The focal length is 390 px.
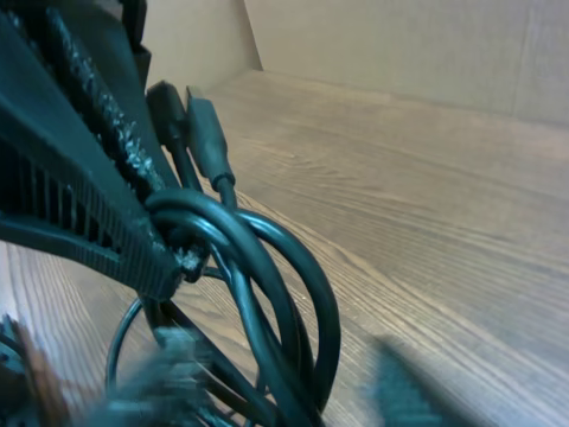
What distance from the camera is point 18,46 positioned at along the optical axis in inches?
3.55

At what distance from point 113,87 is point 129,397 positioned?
0.251 feet

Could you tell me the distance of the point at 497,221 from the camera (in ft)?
1.500

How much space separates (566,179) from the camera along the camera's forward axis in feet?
1.571

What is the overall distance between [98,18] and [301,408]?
0.118m

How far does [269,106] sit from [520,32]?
0.498m

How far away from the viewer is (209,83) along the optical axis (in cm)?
105.6

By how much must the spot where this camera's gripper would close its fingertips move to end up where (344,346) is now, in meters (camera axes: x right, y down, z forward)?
(0.059, 0.099, 0.290)

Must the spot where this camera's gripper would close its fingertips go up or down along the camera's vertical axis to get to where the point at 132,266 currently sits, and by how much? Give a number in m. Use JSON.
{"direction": "up", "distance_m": 0.021}

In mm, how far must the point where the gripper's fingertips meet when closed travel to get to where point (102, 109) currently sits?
78

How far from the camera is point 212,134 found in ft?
0.379

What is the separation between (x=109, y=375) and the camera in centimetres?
42.5

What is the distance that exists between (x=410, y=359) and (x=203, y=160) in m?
0.323

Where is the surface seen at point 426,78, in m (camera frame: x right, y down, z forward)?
(0.258, -0.245, 0.695)

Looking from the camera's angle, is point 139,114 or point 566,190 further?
point 566,190

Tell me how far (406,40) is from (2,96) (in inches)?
28.33

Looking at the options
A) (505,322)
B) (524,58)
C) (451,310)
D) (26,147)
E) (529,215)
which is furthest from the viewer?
(524,58)

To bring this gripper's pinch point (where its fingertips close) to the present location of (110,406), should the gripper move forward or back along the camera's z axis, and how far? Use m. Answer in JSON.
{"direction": "back", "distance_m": 0.034}

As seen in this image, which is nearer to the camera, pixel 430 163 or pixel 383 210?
pixel 383 210

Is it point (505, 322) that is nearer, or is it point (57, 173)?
point (57, 173)

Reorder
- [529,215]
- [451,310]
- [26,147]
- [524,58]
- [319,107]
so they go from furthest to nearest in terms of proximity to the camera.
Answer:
1. [319,107]
2. [524,58]
3. [529,215]
4. [451,310]
5. [26,147]

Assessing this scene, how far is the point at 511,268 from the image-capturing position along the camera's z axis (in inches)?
15.90

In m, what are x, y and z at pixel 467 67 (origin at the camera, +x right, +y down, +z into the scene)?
(0.301, -0.241, 0.625)

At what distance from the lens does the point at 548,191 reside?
1.545ft

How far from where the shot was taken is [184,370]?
0.085m

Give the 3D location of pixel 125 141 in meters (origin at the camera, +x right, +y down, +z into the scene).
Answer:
(-0.041, -0.018, 0.099)

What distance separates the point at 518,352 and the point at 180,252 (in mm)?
355
